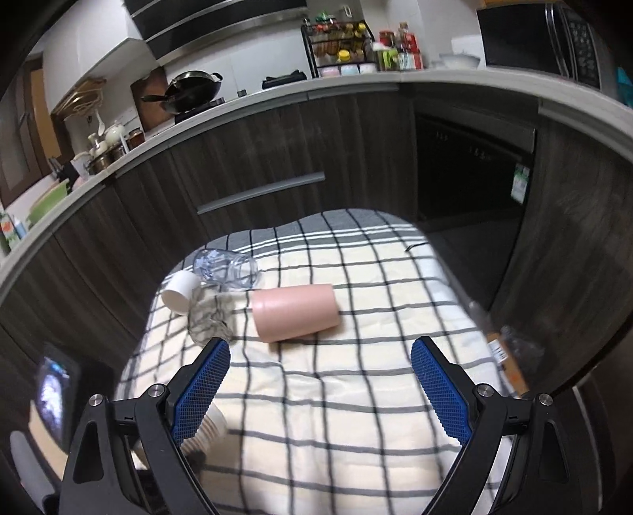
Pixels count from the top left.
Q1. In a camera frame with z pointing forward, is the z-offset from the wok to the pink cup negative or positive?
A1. negative

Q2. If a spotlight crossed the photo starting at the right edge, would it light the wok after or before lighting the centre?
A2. after

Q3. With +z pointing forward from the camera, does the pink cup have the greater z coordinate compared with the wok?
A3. no

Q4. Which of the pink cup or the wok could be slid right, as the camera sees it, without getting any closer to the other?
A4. the pink cup

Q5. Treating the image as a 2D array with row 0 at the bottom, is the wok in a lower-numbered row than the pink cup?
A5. no

